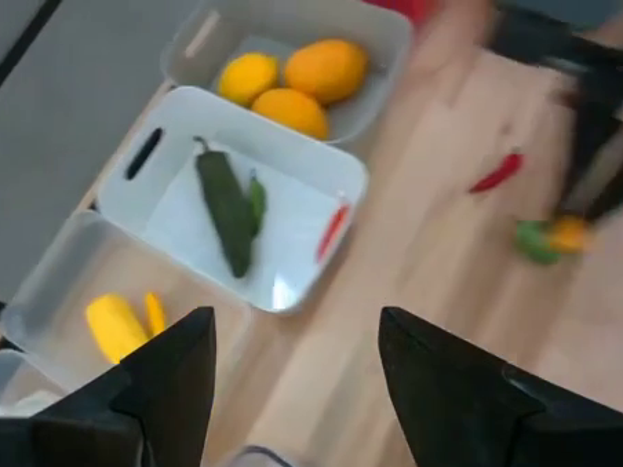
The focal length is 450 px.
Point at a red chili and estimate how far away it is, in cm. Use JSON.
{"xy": [510, 164], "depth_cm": 39.8}
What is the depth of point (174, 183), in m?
0.455
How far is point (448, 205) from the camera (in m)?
0.406
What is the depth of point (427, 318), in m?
0.381
